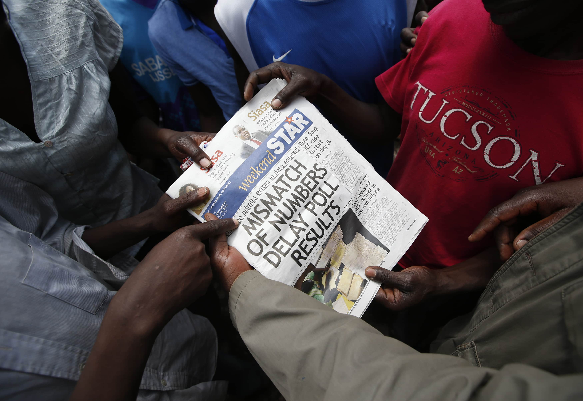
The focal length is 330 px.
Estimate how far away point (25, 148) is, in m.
0.520
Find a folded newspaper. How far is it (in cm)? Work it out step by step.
Position in the image: (303, 202)
Edge pixels: (221, 130), (390, 268)
Apparent size = √((390 - 221)² + (268 - 130)²) = 218 px
Physical size ≈ 37.0 cm
Distance = focal length × physical size / apparent size = 330 × 37.0 / 218 = 56.0 cm
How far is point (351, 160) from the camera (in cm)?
58.0
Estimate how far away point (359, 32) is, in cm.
68.3
